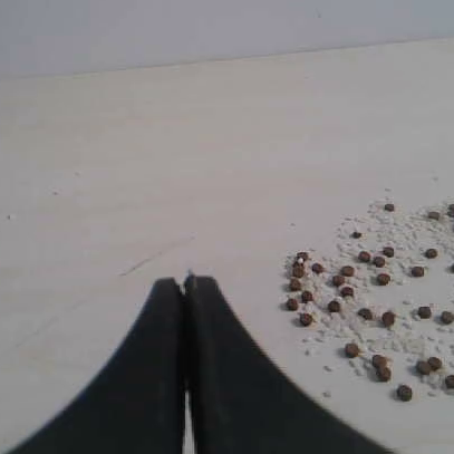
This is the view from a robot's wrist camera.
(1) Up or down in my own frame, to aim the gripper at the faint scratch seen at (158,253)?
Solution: Down.
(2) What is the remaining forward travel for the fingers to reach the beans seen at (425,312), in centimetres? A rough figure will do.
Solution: 18 centimetres.
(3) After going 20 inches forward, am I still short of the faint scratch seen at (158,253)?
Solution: No.
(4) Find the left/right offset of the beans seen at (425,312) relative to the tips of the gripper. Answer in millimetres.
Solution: 147 millimetres right.
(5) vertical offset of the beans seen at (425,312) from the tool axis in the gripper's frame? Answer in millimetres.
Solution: 123 millimetres down.
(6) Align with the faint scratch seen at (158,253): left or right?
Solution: Left.
